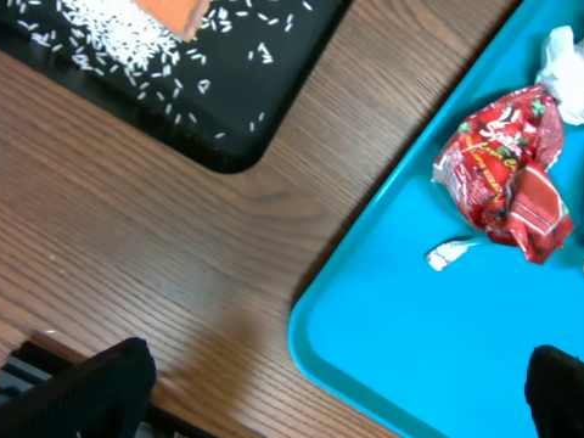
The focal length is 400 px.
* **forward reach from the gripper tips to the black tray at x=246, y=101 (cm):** 21
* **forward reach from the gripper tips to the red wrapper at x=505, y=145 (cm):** 20
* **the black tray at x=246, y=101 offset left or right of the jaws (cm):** left 6
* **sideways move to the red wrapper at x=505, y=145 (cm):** right 12
